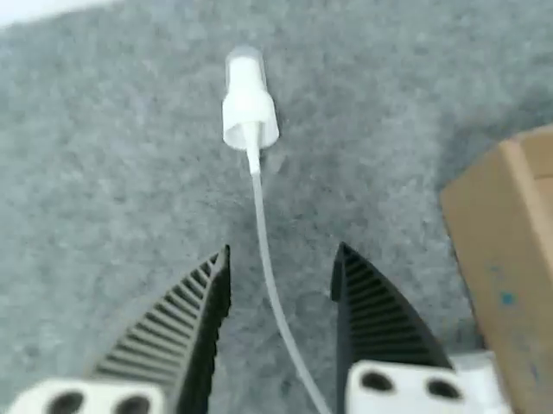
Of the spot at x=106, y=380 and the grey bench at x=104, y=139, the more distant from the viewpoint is the grey bench at x=104, y=139.
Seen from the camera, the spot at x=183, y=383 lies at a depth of 78 millimeters.
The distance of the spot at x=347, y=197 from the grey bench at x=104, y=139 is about 114 millimeters.
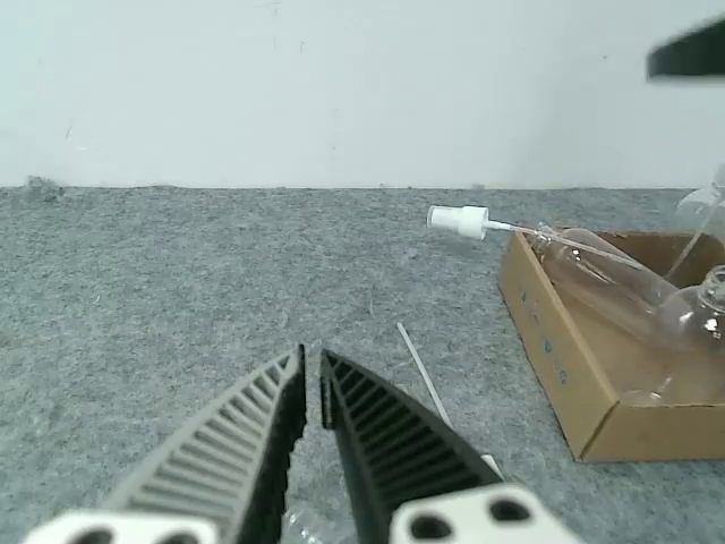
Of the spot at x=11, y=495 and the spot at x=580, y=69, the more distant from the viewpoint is the spot at x=580, y=69.
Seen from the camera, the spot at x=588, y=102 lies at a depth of 483 millimeters.
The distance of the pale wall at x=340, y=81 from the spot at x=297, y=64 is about 39 millimeters.
